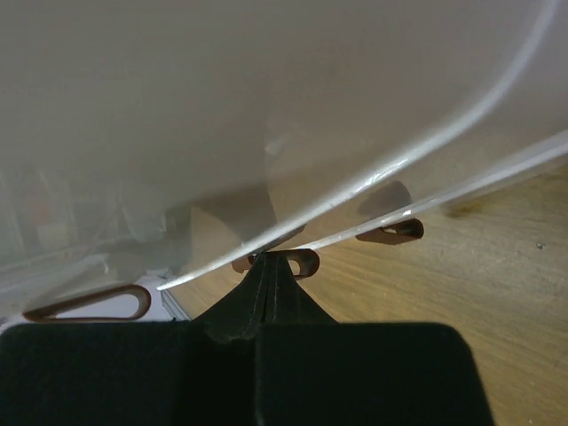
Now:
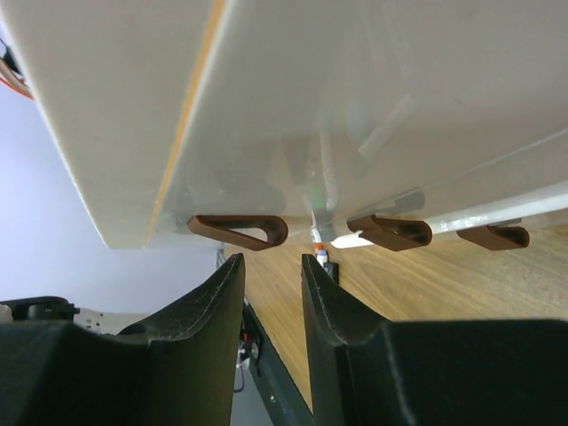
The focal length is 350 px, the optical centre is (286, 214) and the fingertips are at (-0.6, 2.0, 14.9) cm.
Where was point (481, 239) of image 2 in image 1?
[379, 238]
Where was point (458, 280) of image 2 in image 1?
[382, 272]
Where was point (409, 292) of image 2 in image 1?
[342, 292]
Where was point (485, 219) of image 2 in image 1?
[375, 224]
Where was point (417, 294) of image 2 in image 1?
[349, 293]
